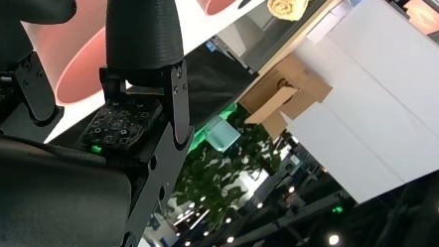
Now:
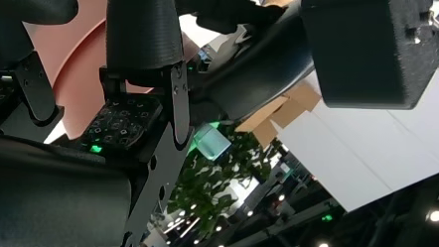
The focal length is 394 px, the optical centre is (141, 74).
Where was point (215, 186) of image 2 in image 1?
[224, 179]
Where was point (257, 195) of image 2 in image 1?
[267, 187]
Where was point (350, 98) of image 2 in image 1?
moved
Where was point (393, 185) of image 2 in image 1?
[405, 176]
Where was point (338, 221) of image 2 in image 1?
[349, 213]
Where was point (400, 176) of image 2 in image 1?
[413, 167]
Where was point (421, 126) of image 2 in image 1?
[434, 117]
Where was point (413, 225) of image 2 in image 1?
[425, 217]
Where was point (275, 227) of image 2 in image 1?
[285, 219]
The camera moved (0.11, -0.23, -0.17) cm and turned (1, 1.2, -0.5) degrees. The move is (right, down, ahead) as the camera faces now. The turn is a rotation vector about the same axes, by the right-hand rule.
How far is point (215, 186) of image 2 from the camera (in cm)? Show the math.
Same point in image 1: (224, 179)
Lens distortion: small
With the camera's turn undone = (224, 179) rotated by (-1, -1.2, 0.5) degrees = (215, 187)
Shift in y = 187 - 186 = 1 px, too small to triangulate
Depth: about 375.0 cm
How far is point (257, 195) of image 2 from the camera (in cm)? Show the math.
Same point in image 1: (267, 187)
Lens distortion: small
With the camera's turn undone = (267, 187) rotated by (-1, -1.2, 0.5) degrees = (258, 195)
Shift in x = 258 - 257 = 1 px, too small to triangulate
Depth: about 445.8 cm
